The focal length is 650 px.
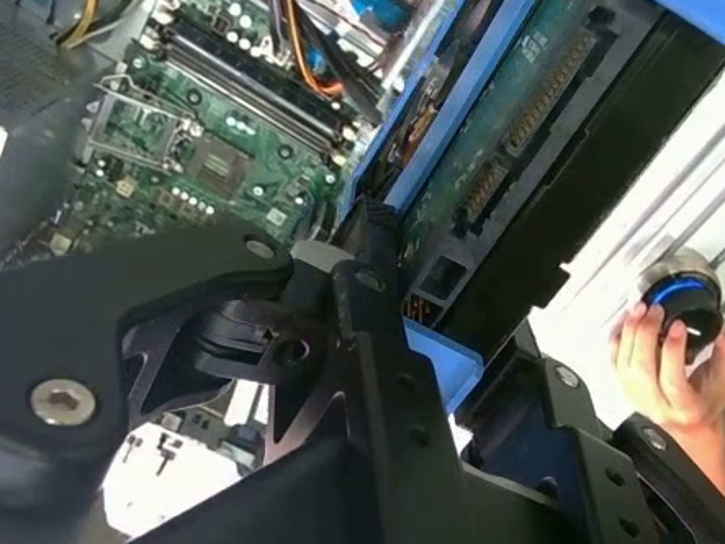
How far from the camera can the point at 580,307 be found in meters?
0.566

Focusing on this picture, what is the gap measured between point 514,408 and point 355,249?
4.5cm

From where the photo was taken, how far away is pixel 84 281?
0.084m

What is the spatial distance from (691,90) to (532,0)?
0.037m

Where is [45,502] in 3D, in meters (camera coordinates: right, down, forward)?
(-0.032, 0.023, 0.065)

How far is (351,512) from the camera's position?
7.4cm

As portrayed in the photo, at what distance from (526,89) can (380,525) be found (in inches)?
3.07

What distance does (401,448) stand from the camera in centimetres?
7.6

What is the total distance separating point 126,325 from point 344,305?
36 millimetres

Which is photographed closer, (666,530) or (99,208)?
(666,530)

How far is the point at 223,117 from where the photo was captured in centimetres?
48.2

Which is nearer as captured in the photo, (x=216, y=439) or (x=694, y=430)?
(x=216, y=439)

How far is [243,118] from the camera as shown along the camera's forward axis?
48.0cm

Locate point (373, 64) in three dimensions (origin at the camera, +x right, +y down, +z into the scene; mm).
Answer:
(8, -128, 409)

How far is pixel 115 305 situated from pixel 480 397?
73 millimetres

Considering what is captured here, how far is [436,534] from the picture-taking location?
0.067 metres

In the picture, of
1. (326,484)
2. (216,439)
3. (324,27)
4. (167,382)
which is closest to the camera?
(326,484)

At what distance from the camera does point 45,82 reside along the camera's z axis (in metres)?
0.407

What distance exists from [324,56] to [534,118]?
1.056 feet

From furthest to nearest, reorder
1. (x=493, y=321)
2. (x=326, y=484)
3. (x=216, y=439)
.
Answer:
(x=216, y=439) → (x=493, y=321) → (x=326, y=484)

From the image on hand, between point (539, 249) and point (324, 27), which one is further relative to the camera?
point (324, 27)

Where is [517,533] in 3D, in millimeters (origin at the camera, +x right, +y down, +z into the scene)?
(20, 33, 81)

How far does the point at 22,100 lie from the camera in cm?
37.9
